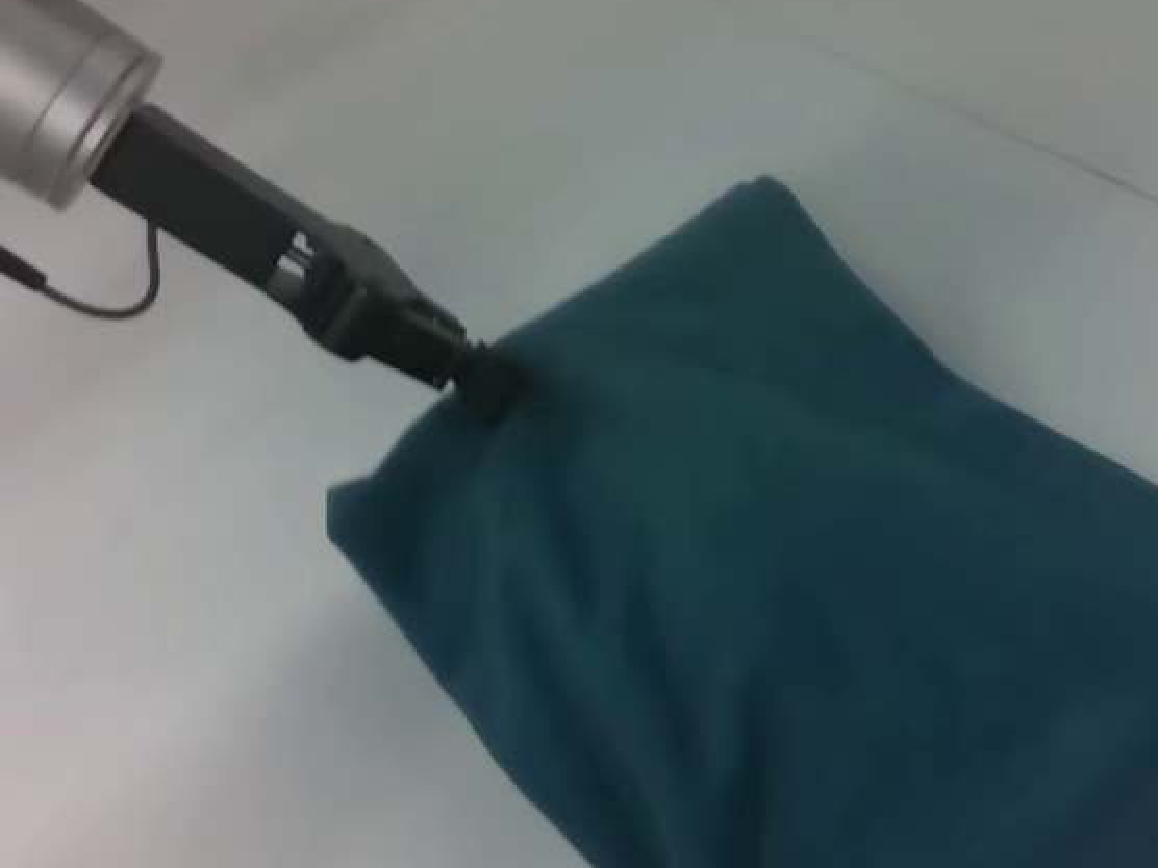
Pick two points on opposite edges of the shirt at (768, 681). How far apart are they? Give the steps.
Real size ≈ 21.2 cm
Edge pixels: (575, 847), (1057, 433)
Size in the image = √((1057 − 575)² + (847 − 433)²) = 635 px
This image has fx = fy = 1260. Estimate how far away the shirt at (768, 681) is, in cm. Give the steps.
Distance = focal length × real size / size in the image = 1260 × 21.2 / 635 = 42.1 cm
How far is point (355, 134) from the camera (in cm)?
63.6
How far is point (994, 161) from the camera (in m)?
0.53
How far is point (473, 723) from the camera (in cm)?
41.7
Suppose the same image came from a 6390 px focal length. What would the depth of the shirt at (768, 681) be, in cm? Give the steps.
Distance = focal length × real size / size in the image = 6390 × 21.2 / 635 = 213.3 cm
